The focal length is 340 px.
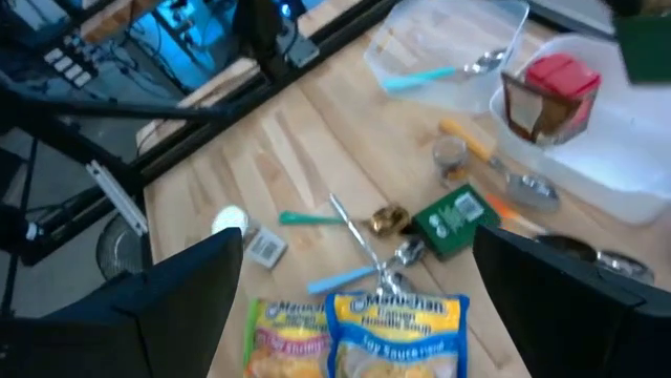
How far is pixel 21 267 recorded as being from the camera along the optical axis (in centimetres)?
216.1

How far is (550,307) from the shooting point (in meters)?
0.081

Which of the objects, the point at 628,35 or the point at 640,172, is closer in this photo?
the point at 628,35

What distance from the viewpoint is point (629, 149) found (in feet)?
1.255

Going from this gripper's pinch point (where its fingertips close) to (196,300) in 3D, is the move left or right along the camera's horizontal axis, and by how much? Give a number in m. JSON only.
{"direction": "left", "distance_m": 0.042}

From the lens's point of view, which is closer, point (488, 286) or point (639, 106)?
point (488, 286)

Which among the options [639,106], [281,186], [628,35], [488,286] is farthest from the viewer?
[281,186]

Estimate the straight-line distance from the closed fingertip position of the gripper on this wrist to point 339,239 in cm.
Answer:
35.7

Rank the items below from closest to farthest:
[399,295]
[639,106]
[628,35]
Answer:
[628,35] → [399,295] → [639,106]

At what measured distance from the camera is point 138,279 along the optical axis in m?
0.071

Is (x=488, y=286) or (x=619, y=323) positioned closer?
(x=619, y=323)

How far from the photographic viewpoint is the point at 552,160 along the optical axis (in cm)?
36.2

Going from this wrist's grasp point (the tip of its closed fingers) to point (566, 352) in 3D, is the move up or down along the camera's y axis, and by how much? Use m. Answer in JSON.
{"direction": "down", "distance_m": 0.019}

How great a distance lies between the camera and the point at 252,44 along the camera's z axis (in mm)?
570

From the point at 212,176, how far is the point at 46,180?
9.053 ft

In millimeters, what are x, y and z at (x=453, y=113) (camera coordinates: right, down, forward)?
(173, -106, 495)

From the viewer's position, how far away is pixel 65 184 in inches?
95.72

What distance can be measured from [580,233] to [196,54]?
2734mm

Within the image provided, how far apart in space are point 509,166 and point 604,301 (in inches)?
15.72

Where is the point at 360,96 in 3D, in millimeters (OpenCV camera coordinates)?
(44, -155, 584)

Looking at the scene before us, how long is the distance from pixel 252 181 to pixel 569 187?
0.448 m

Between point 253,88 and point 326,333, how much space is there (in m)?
0.500

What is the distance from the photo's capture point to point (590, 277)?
0.239ft

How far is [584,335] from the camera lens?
0.235 feet

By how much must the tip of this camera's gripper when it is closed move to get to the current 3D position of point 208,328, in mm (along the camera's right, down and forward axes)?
(-42, 17, -25)

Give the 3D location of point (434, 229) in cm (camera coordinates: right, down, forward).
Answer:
(11.4, 4.8, 38.7)

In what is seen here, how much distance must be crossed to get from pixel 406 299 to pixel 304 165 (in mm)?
279
